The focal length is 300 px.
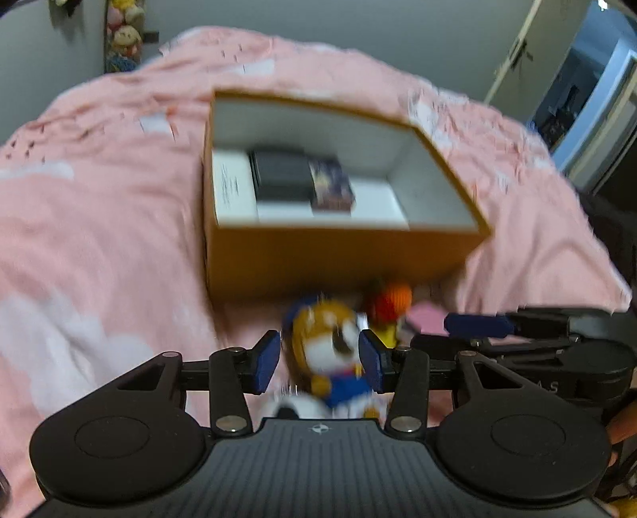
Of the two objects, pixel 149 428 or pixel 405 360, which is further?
pixel 405 360

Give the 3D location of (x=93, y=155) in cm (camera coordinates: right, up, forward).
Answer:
(-27.6, 13.5, 26.6)

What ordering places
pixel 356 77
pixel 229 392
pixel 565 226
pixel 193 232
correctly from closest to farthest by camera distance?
pixel 229 392 < pixel 193 232 < pixel 565 226 < pixel 356 77

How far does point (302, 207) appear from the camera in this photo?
371 millimetres

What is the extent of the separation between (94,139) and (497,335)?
0.51 m

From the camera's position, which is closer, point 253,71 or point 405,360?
point 405,360

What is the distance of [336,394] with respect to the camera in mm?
214

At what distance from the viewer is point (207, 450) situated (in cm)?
5.2

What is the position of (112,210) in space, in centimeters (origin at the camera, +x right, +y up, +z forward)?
(-18.2, 5.0, 21.2)

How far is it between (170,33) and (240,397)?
2.15 metres

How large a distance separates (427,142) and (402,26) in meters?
1.71

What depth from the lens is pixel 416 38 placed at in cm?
142.5

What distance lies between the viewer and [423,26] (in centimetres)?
134.4

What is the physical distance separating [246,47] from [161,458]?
866 millimetres

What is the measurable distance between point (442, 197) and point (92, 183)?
16.71 inches

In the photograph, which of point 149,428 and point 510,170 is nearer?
point 149,428

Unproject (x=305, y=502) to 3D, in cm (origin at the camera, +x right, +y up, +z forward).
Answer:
(-0.2, -4.0, 3.9)

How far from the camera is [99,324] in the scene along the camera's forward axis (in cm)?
15.3

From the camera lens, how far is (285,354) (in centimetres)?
25.9

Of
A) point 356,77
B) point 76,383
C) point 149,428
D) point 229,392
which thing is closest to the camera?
point 149,428

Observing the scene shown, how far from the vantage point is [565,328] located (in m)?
0.15

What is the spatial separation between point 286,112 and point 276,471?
36.4 centimetres

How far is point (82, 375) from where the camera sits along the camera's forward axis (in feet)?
0.44
